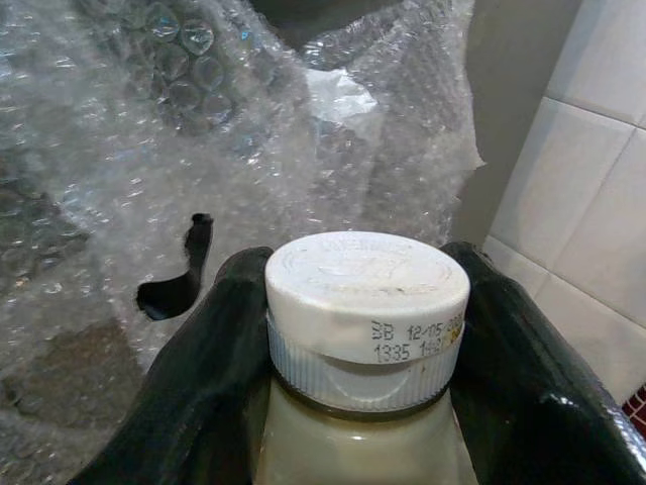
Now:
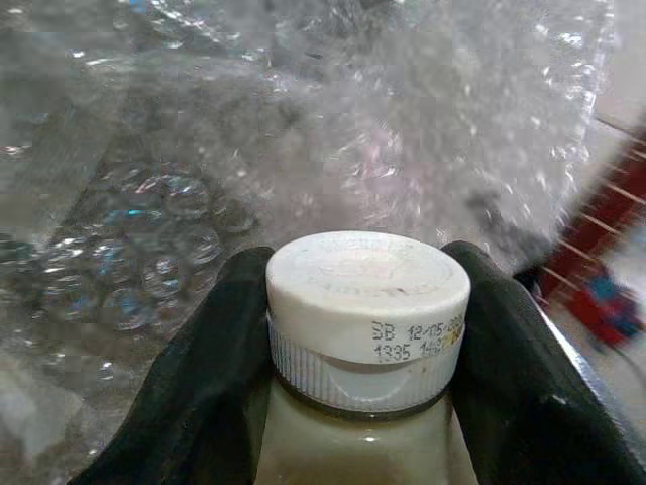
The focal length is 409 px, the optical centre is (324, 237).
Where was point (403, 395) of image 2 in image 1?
moved
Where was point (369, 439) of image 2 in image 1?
moved
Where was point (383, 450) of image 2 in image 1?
moved
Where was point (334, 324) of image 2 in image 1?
moved
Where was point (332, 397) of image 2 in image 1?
moved
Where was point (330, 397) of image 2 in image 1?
moved
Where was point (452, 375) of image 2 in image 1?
on the gripper
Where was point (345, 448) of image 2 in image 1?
moved
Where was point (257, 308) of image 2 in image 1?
on the gripper
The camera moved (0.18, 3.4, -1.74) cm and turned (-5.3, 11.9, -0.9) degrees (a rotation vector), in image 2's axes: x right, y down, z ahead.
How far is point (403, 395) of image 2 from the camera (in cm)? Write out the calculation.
In image 1: it moved, so can't triangulate
Estimated depth ≈ 6.3 cm
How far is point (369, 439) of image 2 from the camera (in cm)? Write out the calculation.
In image 1: it moved, so can't triangulate
Estimated depth ≈ 6.5 cm
